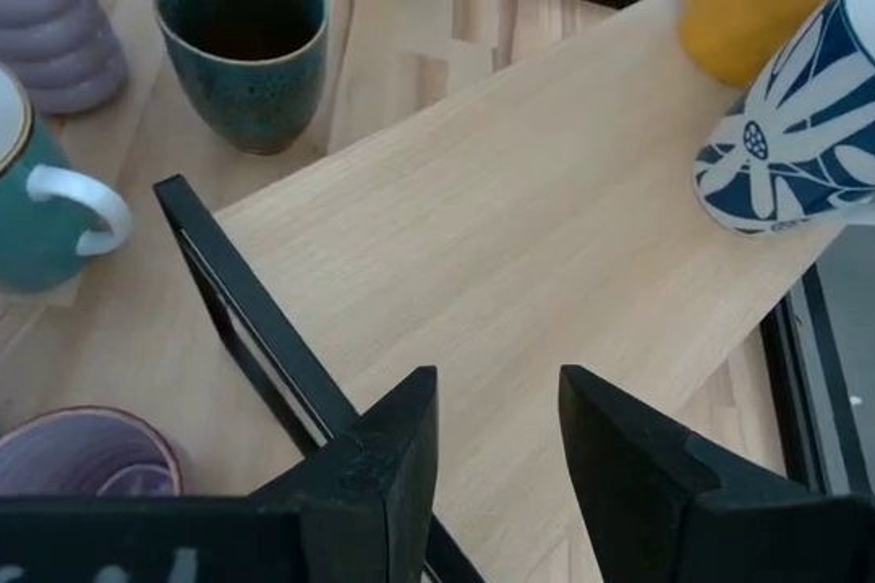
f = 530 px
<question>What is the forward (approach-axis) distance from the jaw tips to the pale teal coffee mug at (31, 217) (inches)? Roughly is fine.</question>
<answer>The pale teal coffee mug at (31, 217) is 7 inches ahead.</answer>
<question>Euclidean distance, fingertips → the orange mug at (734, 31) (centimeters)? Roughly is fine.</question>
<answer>33 centimeters in a straight line.</answer>
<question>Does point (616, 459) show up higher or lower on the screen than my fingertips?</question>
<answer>Point (616, 459) is lower in the camera image.</answer>
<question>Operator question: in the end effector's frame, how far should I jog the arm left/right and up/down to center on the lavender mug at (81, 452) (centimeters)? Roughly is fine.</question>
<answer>To center the lavender mug at (81, 452) on the tool axis, the gripper moves 19 centimeters left and 10 centimeters down.</answer>
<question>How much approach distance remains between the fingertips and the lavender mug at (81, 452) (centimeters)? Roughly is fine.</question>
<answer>The lavender mug at (81, 452): 11 centimeters.</answer>
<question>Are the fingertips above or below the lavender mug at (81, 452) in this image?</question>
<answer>The fingertips appear above the lavender mug at (81, 452) in the image.</answer>
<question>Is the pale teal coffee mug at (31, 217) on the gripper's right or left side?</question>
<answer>Left, that's it.</answer>
